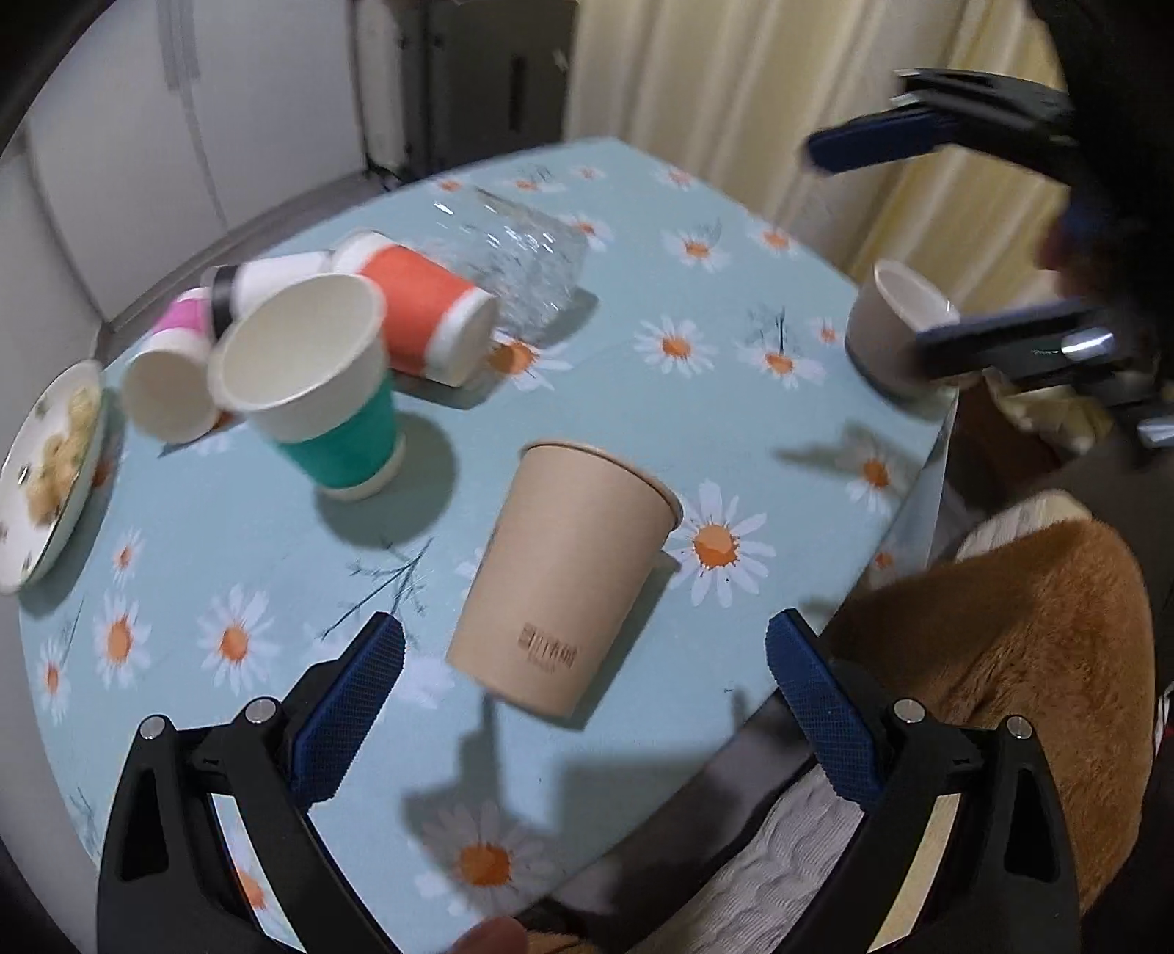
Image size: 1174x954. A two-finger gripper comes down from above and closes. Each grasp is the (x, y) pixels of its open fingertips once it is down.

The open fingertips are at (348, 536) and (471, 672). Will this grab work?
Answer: No

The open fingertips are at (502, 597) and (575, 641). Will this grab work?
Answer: No

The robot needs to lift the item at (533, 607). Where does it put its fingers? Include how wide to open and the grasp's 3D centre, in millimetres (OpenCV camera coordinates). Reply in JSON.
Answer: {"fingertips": [[459, 550], [654, 627]], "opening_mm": 80, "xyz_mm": [-13, 37, 167]}

